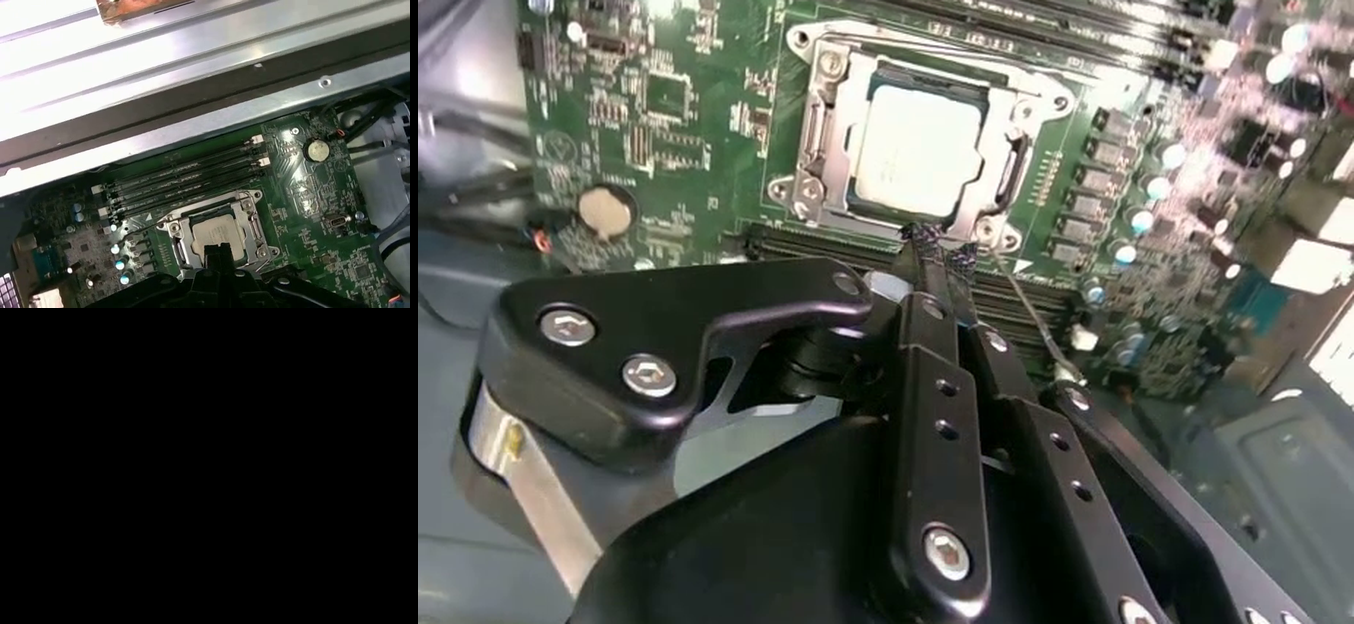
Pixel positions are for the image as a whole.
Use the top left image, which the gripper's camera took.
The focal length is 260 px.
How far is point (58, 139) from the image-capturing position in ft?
0.289

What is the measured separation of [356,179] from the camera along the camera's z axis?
0.240m

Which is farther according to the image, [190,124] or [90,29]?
[90,29]

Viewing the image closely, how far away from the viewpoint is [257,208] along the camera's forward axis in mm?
238

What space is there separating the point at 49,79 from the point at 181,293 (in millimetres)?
258

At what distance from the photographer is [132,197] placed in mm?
235

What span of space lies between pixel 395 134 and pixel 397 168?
0.035 meters

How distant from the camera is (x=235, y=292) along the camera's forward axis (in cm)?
10.0

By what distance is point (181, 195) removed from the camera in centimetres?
23.6

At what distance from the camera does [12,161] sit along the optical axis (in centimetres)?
8.8

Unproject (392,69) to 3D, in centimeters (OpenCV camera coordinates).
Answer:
(6.7, -3.1, 9.0)

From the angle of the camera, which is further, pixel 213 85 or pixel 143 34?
pixel 143 34

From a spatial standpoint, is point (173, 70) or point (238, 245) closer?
point (238, 245)

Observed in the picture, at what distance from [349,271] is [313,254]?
0.039 m

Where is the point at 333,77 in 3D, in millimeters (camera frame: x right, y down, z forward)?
(46, -28, 90)

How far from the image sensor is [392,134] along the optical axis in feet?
0.842

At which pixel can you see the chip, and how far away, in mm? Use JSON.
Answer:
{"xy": [215, 232], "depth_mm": 229}

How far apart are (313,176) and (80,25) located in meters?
0.280
